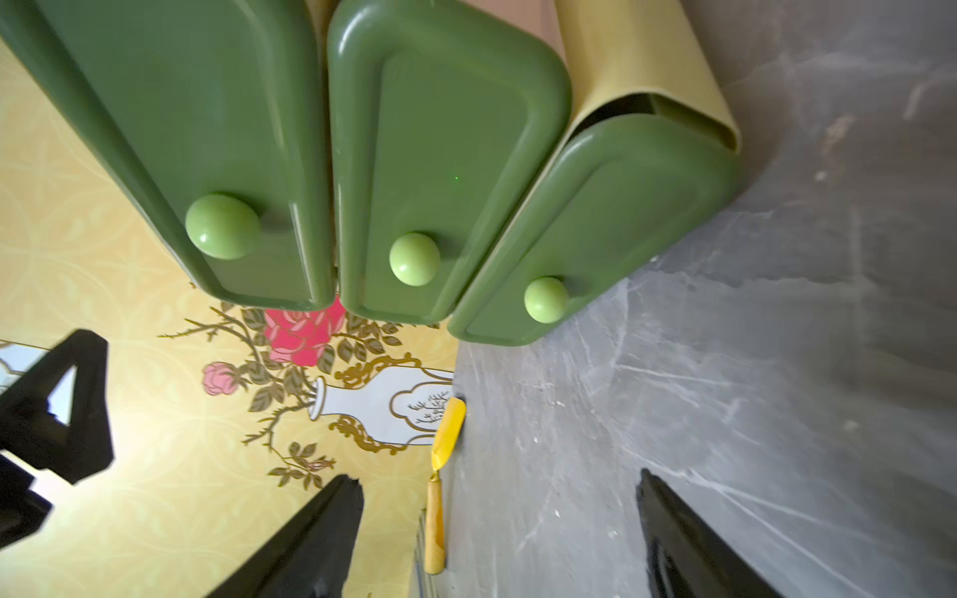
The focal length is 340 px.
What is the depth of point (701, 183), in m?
0.117
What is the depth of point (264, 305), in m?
0.216
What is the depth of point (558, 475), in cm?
22.0
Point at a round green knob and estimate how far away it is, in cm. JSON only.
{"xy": [224, 229], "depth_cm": 13.2}
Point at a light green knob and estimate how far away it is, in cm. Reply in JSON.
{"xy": [546, 295], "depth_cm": 17.0}
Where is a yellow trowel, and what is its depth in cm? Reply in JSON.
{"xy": [446, 434], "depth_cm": 42.9}
